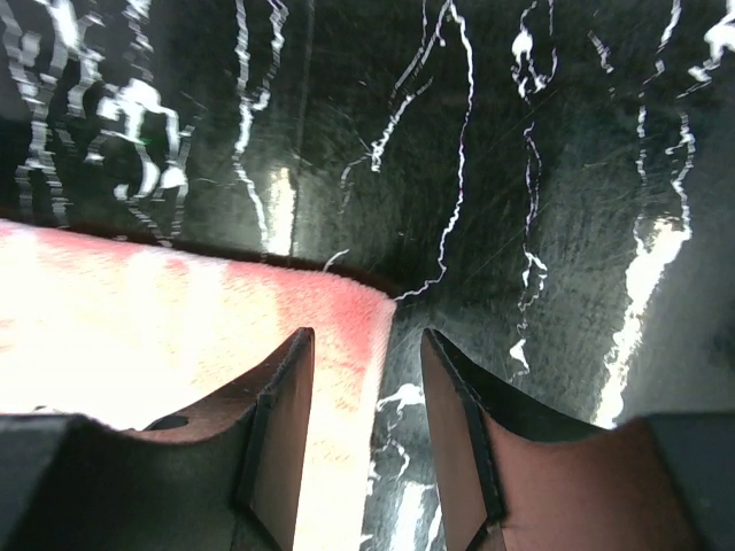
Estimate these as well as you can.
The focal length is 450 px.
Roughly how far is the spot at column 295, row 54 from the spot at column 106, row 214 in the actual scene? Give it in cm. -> ~10.0 cm
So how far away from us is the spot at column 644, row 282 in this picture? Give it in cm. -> ~15.3 cm
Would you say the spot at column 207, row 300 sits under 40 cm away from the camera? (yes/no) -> Yes
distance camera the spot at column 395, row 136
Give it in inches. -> ~6.0 in
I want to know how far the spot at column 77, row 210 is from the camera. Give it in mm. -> ~183 mm
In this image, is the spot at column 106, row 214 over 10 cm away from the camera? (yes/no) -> Yes
